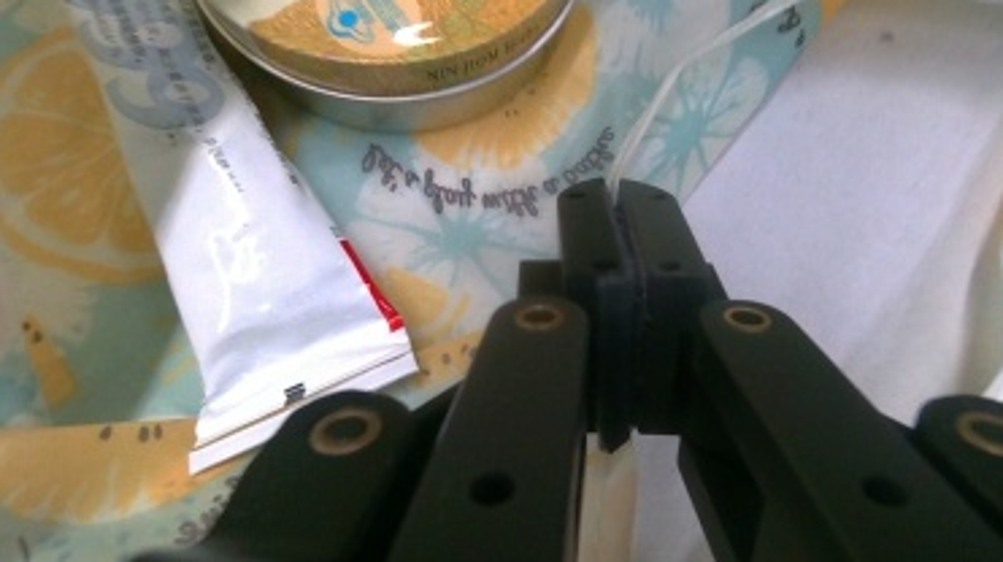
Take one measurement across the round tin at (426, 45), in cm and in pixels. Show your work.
True size ≈ 5.3 cm
Edge pixels: (228, 45), (547, 45)
Size in the image = 547 − 228 = 319 px
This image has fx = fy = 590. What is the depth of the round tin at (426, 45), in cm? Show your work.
Depth = focal length × true size ÷ size in the image = 590 × 5.3 ÷ 319 = 9.8 cm
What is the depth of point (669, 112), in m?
0.12
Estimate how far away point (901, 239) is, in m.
0.12
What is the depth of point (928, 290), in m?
0.12
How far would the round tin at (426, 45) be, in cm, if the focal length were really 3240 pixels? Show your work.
Depth = focal length × true size ÷ size in the image = 3240 × 5.3 ÷ 319 = 53.8 cm
